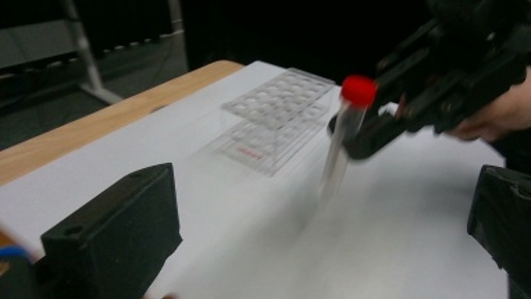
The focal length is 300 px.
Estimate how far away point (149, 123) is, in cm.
44.2
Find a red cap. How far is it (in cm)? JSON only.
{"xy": [359, 85], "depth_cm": 18.2}
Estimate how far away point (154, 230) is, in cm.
7.9
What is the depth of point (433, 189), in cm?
38.7
